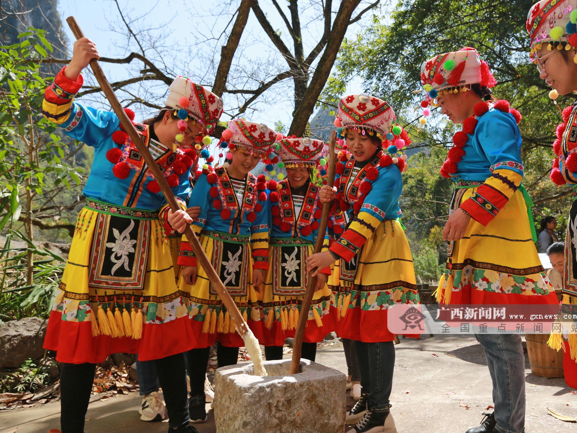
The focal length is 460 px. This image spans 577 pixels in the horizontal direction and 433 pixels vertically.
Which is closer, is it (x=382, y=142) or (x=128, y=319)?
(x=128, y=319)

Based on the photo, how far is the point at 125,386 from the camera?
3.66 metres

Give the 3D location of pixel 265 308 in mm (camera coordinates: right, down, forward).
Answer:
(-160, 641, 3215)

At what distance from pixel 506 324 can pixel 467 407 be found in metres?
1.10

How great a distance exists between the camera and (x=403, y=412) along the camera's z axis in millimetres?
2964

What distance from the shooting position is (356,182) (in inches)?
108

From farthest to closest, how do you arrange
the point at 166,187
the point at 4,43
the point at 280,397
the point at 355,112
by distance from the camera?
the point at 4,43, the point at 355,112, the point at 166,187, the point at 280,397

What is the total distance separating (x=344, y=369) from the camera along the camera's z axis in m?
4.43

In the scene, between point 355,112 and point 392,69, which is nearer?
point 355,112

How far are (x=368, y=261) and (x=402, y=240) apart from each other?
0.23 m

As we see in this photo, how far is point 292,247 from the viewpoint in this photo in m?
3.31

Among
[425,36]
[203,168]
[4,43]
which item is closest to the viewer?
[203,168]

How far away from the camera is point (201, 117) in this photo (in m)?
2.58

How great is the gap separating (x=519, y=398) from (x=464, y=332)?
360 millimetres

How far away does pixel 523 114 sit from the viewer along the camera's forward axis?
817 centimetres

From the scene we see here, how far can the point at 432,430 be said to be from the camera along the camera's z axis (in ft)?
8.57

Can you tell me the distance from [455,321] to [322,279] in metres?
0.71

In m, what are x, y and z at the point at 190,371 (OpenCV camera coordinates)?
(-0.64, 1.01, 3.02)

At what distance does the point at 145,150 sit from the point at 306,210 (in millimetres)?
1425

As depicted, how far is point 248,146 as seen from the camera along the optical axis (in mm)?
3164

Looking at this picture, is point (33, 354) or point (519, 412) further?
point (33, 354)

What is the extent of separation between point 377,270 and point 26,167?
301 cm

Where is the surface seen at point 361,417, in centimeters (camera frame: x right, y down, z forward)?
(43, 121, 279)
